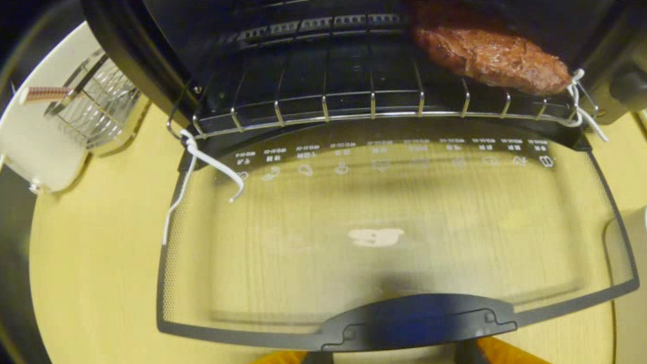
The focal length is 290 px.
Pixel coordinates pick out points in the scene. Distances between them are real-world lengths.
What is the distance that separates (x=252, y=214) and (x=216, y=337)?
88mm

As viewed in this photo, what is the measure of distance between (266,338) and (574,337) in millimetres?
189

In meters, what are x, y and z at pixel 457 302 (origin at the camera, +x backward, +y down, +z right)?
(-0.097, 0.057, 0.054)

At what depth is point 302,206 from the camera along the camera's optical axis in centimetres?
17.3

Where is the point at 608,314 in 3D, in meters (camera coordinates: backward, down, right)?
(-0.096, 0.101, 0.190)

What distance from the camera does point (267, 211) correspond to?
0.176m

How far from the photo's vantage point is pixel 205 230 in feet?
0.586

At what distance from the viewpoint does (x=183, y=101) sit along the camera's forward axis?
15.8cm

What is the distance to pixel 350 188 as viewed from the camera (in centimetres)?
17.2

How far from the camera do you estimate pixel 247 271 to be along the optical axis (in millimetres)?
159

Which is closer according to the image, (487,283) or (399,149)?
(487,283)

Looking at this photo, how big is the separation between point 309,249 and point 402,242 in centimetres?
5.4

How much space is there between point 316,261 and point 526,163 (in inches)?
6.18

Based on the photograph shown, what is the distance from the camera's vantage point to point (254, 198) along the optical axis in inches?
7.18

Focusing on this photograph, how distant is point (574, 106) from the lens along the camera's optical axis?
113 millimetres

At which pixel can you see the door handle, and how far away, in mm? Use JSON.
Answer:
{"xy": [414, 321], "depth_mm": 98}

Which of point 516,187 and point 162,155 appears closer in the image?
point 516,187

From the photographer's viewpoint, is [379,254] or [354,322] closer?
[354,322]

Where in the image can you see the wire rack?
(351, 86)
